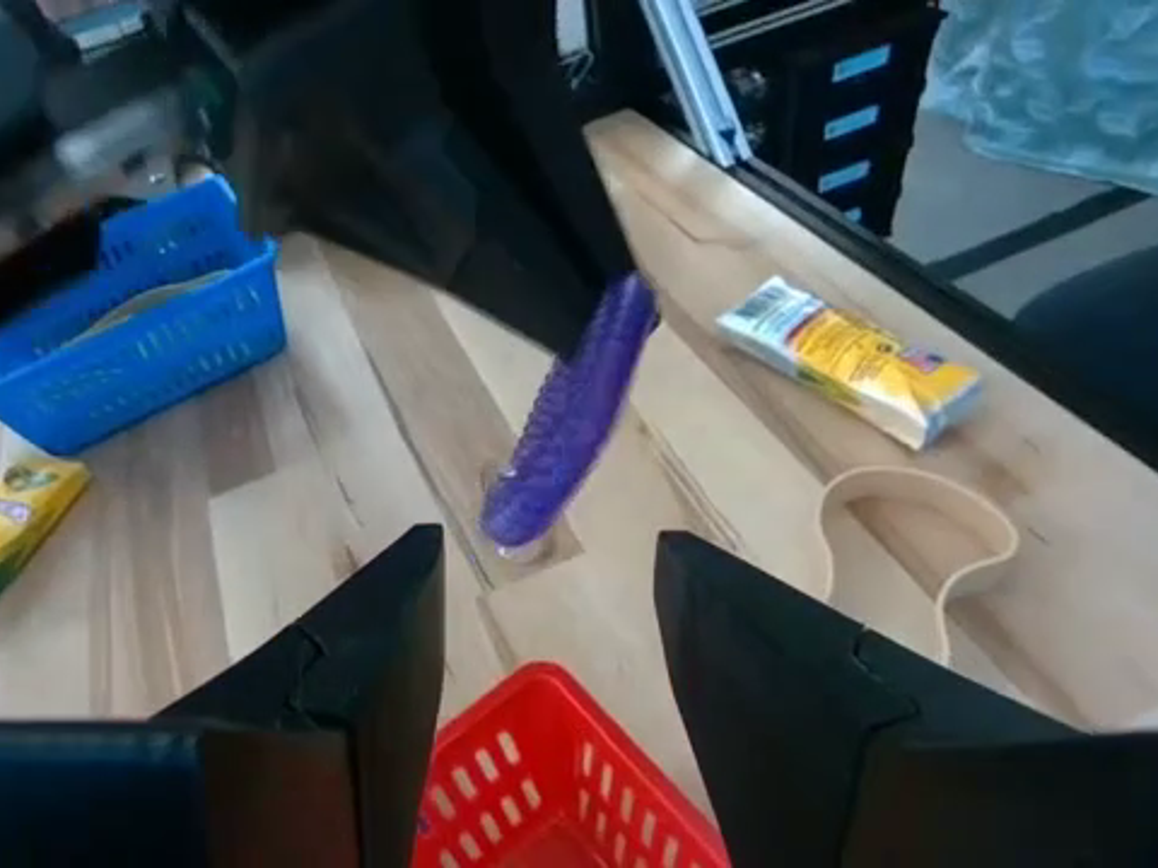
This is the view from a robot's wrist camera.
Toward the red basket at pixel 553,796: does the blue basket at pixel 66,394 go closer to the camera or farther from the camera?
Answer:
closer
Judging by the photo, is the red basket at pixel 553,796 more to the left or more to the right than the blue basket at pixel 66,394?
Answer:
right
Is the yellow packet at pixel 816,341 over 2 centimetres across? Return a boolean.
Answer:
true
